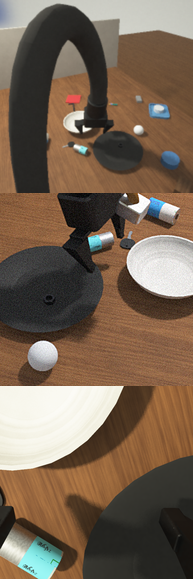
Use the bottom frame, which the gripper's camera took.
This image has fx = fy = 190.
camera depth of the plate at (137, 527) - 0.15 m
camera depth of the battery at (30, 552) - 0.14 m
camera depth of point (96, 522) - 0.14 m
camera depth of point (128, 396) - 0.13 m
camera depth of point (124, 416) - 0.14 m
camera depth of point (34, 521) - 0.16 m
